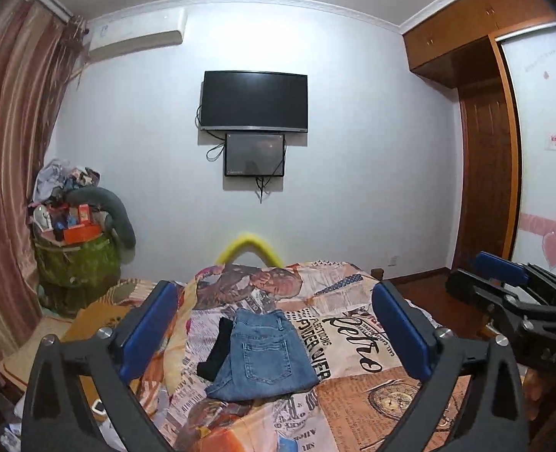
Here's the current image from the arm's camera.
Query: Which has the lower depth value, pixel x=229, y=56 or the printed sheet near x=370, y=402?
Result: printed sheet near x=370, y=402
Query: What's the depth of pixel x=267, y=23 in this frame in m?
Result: 1.35
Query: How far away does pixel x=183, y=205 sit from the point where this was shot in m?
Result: 1.55
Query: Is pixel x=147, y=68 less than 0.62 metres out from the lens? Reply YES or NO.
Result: NO
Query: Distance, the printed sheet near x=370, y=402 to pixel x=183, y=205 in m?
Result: 1.55
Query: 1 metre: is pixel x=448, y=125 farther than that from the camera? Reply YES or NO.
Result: YES
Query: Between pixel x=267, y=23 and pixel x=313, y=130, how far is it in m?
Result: 0.99
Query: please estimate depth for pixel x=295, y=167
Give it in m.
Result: 1.63
